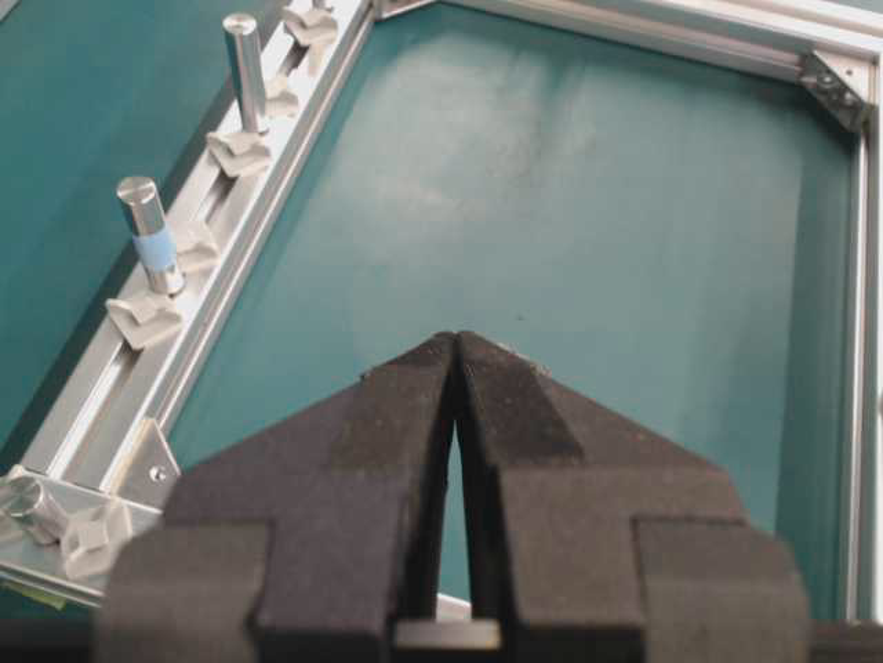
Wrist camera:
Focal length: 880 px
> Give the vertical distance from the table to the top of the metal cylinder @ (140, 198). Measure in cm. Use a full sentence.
The top of the metal cylinder @ (140, 198) is 8.2 cm above the table.
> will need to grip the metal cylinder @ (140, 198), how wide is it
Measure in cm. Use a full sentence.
In reality, the metal cylinder @ (140, 198) is 1.2 cm wide.
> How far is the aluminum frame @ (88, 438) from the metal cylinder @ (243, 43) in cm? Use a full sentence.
The straight-line distance between the aluminum frame @ (88, 438) and the metal cylinder @ (243, 43) is 15.0 cm.
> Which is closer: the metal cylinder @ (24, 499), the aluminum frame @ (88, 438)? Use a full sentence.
Depth-wise, of the metal cylinder @ (24, 499) and the aluminum frame @ (88, 438), the nearer is the metal cylinder.
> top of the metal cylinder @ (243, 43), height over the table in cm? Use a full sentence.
The top of the metal cylinder @ (243, 43) is 8.1 cm above the table.
